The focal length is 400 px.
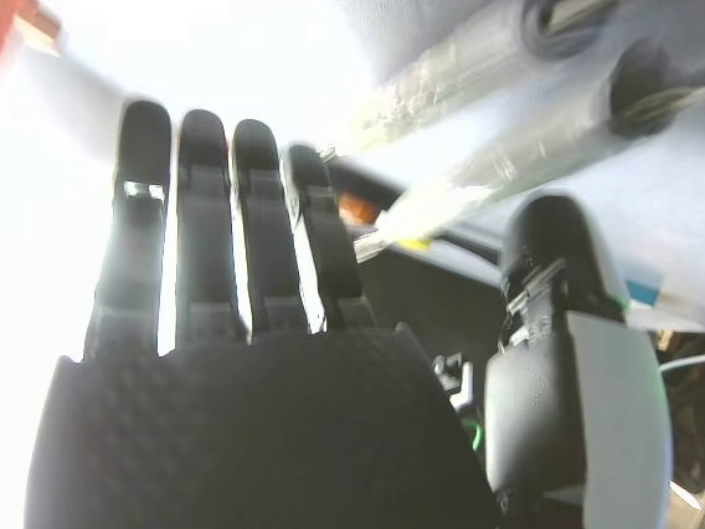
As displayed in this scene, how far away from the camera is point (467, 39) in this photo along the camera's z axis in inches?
4.67

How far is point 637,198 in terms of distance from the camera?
17.4 cm

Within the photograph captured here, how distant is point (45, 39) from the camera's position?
23.1 cm

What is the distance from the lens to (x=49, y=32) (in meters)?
0.23
